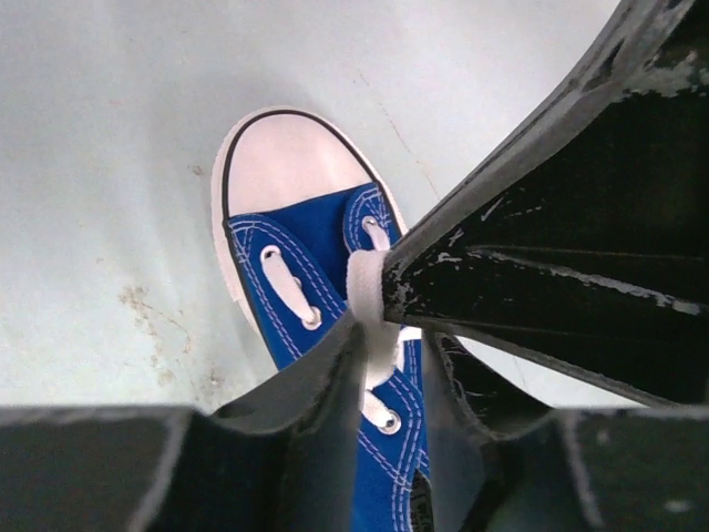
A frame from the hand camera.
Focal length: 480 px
1. Which sits closer to the camera, the white toe cap at (289, 167) or the surface at (627, 246), in this frame?
The surface at (627, 246)
2. What's the camera's distance to the surface at (222, 40)? No need to be exact.
11 inches
3. At what distance from the camera does the surface at (165, 135) appear? No need to be exact.
10 inches
4. Checking: how far is the surface at (317, 23) from my camera right now? No need to be exact.
11 inches
5. Along the viewing direction, how far away is the surface at (502, 362)? No need to be exact.
10 inches
6. What's the depth of the surface at (117, 27) in this frame? No need to be exact.
10 inches
7. From this vantage point, how far off is the surface at (500, 102)? No need to be exact.
12 inches
